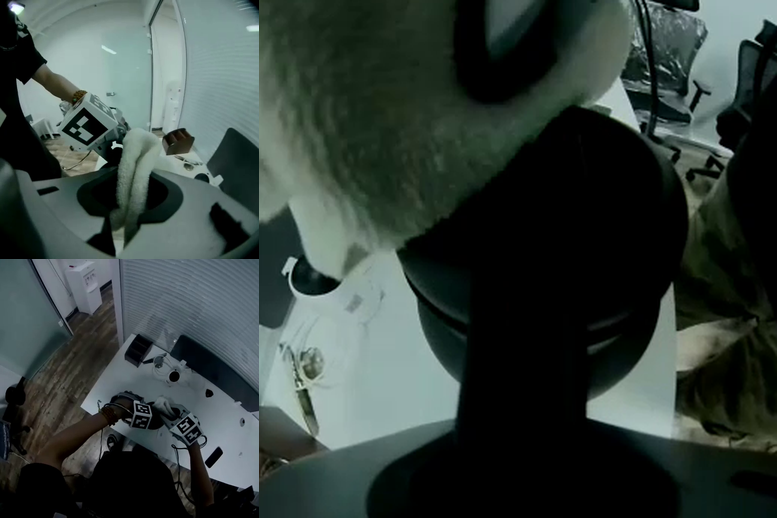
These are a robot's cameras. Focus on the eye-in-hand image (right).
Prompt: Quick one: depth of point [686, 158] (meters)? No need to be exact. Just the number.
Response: 1.57

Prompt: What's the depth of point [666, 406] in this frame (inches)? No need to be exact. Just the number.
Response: 7

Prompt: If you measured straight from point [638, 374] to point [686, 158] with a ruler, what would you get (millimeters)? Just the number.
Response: 2058

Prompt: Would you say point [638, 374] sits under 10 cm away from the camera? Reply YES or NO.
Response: NO

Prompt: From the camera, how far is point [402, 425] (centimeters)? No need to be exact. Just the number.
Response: 20

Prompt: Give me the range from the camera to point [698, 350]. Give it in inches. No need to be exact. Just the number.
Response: 33

